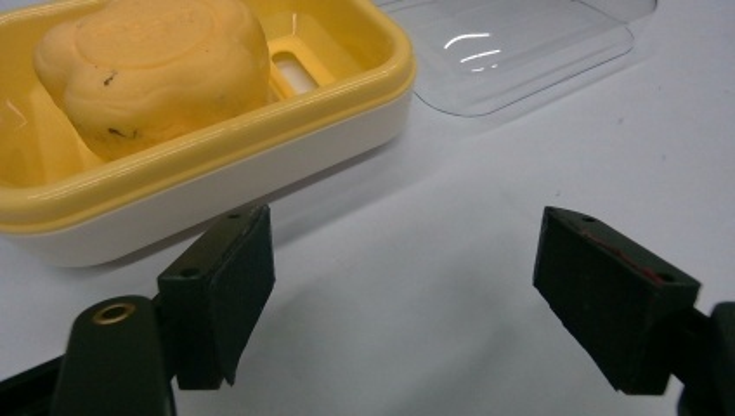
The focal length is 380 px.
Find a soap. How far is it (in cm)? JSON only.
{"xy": [151, 66], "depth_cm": 9.6}
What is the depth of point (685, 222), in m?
0.130
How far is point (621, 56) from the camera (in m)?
0.185
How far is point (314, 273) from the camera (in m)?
0.115
